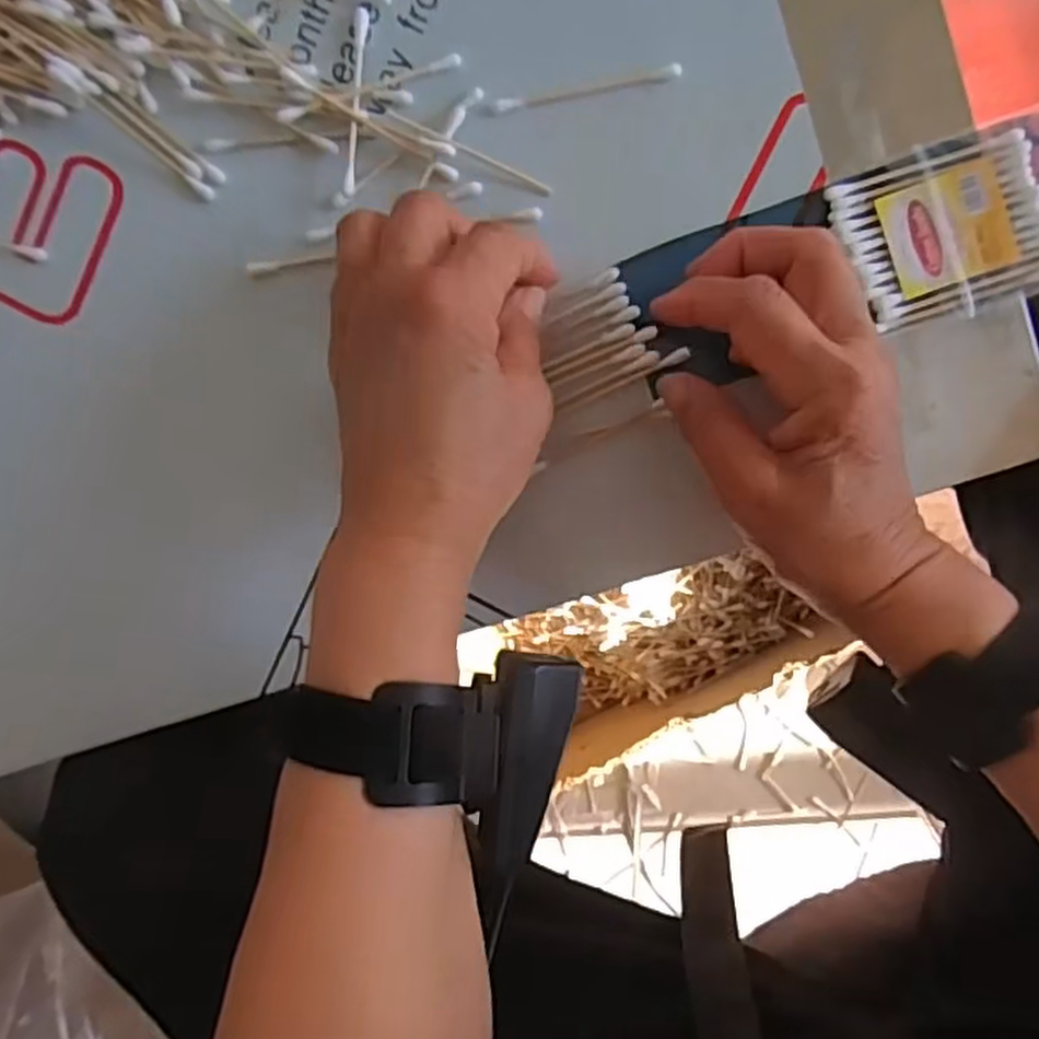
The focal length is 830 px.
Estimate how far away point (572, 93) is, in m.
0.315
